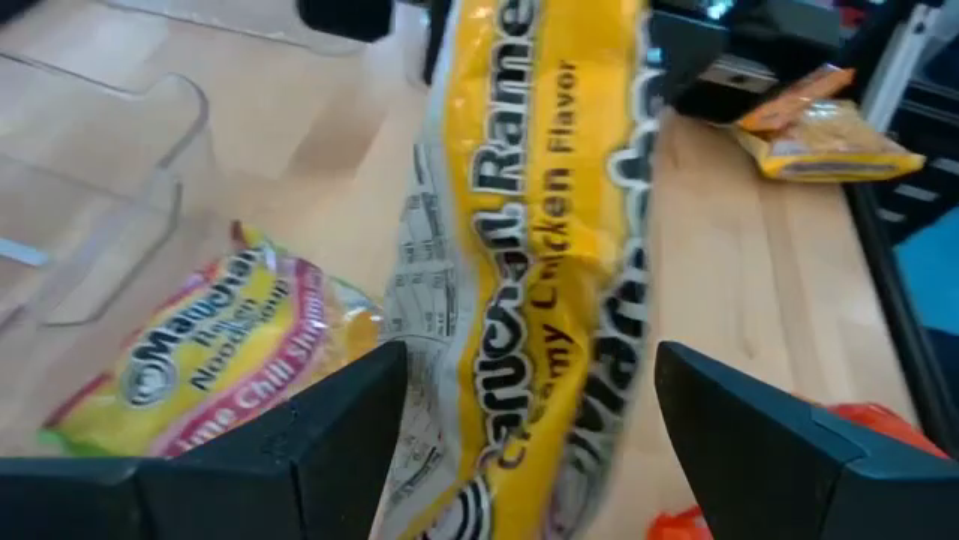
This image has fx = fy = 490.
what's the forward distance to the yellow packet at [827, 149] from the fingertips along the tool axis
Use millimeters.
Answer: 338 millimeters
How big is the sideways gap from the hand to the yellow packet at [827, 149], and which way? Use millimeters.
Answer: right by 291 millimeters
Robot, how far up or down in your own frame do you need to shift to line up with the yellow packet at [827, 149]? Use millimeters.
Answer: up by 15 millimeters
